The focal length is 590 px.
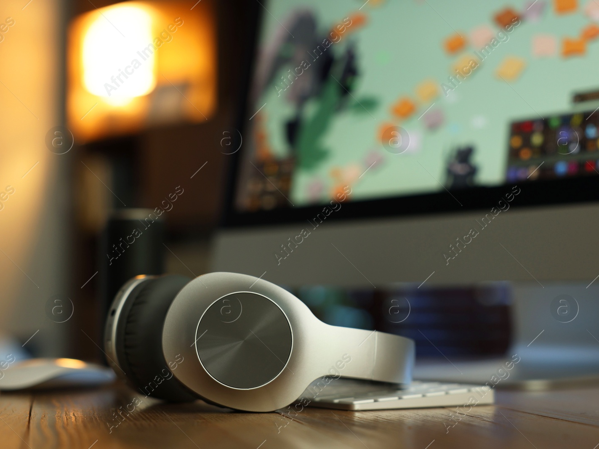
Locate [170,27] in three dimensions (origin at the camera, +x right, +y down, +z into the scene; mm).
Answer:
(-502, -767, 2290)

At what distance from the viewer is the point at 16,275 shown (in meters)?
2.61

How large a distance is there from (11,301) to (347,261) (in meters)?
2.29

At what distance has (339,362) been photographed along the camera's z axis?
1.43ft

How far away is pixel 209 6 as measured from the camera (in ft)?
7.11

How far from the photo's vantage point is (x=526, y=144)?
2.02 feet

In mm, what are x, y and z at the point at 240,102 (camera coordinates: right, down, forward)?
(-94, -197, 944)

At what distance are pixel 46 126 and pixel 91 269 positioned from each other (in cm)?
70

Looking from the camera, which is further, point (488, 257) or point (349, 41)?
point (349, 41)

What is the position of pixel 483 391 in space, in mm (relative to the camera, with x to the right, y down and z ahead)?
(143, 130, 454)

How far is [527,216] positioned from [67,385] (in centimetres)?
49

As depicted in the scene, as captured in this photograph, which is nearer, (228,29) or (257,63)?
(257,63)

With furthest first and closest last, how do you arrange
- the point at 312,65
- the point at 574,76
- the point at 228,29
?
the point at 228,29 > the point at 312,65 > the point at 574,76

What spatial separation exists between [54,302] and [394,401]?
2475 millimetres

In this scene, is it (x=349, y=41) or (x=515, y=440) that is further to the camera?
(x=349, y=41)

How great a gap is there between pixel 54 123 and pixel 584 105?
2.58m

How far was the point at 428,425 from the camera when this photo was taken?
35 centimetres

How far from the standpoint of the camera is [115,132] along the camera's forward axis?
2486 mm

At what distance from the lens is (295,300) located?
42cm

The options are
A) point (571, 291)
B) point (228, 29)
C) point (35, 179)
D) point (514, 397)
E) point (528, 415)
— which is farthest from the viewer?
point (35, 179)

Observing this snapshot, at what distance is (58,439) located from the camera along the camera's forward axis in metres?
0.32

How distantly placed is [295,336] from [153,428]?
112mm

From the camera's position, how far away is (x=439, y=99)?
0.69 m
